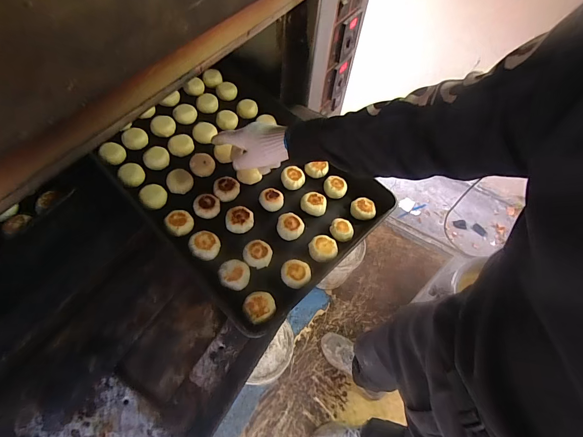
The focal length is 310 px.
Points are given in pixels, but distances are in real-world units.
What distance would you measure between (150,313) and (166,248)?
111 mm

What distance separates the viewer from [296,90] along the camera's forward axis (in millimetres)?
786

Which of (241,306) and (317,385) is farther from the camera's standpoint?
(317,385)

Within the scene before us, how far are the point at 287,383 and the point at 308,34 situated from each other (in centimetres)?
110.4

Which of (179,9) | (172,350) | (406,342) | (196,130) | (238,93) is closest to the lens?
(179,9)

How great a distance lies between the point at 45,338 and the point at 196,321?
0.218 metres

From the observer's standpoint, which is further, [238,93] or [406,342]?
[238,93]

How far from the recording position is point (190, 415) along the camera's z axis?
0.434 meters

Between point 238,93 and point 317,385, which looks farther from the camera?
point 317,385

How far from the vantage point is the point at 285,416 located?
1.079 m

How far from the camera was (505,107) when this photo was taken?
29.5 centimetres

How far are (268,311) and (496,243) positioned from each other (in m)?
2.346

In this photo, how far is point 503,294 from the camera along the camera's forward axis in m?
0.282

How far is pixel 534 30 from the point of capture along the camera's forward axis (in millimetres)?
1982

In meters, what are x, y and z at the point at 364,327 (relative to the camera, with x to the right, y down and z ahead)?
(0.295, 0.444, 1.266)

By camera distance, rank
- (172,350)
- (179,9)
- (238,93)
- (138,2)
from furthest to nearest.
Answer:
(238,93) → (172,350) → (179,9) → (138,2)

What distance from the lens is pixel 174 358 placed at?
0.473m

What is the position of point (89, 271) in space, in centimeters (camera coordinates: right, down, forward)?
(-34.0, 9.0, 51.1)

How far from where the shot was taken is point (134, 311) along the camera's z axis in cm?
49.8

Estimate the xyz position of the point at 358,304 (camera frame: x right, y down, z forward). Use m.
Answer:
(0.279, 0.365, 1.315)

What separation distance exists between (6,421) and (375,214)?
65.6cm

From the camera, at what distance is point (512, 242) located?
281mm

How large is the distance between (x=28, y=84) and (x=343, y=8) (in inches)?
28.99
